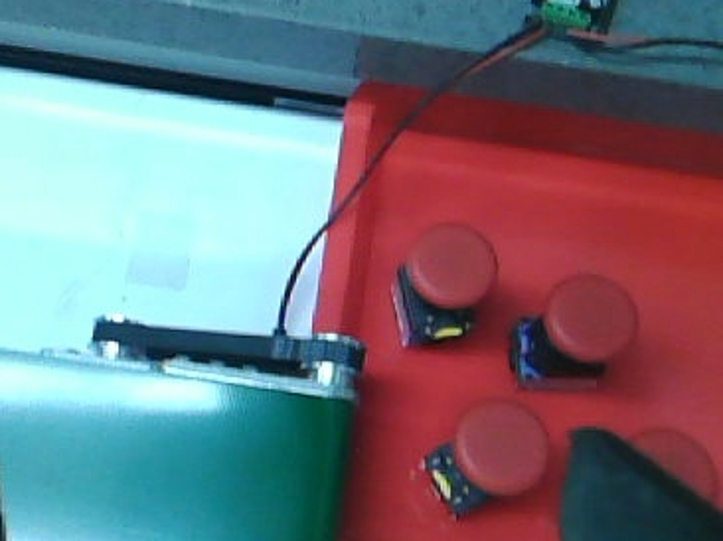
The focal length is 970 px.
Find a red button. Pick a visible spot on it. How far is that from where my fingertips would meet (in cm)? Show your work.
Where the fingertips would meet: at (299, 518), depth ~ 11.7 cm
Red button: at (502, 441), depth ~ 38.0 cm
Forward = object depth - fingertip depth = 38.0 - 11.7 = 26.3 cm
Right of the fingertips ~ 8.6 cm
Down from the fingertips ~ 4.2 cm
Total distance = sqrt(forward**2 + right**2 + down**2) = sqrt(26.3**2 + 8.6**2 + 4.2**2) = 28.0 cm
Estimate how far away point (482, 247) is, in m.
0.410
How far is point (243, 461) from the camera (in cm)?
38.3
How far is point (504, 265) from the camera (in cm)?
49.1
